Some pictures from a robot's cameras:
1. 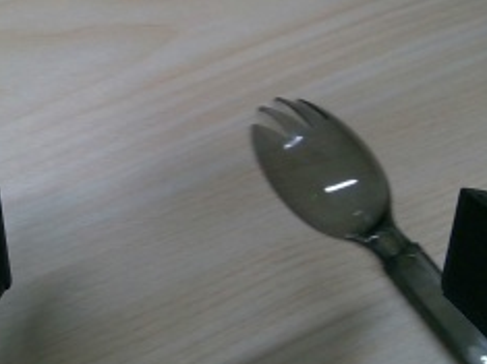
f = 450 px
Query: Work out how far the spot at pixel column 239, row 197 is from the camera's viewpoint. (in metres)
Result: 0.124 m
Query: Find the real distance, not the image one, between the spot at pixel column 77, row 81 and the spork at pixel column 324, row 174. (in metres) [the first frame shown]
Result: 0.077 m
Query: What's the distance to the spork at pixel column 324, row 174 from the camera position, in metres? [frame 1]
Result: 0.131 m
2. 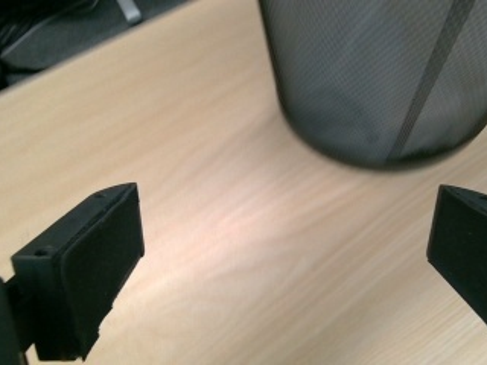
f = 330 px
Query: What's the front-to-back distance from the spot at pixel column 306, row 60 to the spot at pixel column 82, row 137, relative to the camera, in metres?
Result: 0.134 m
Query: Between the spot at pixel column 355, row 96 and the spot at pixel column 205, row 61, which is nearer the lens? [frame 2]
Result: the spot at pixel column 355, row 96
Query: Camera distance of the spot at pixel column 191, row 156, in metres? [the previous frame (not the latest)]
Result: 0.126 m
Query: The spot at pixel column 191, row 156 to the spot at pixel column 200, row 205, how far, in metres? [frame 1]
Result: 0.015 m
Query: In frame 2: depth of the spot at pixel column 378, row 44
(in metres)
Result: 0.170 m
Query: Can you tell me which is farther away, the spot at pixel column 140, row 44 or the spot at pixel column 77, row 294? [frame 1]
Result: the spot at pixel column 140, row 44
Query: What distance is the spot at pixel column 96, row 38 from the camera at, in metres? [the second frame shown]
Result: 1.560 m
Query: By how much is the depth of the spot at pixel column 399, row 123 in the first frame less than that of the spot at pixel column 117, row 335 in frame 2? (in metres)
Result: 0.089 m
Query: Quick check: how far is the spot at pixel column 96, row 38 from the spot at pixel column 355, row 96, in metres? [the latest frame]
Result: 1.669 m
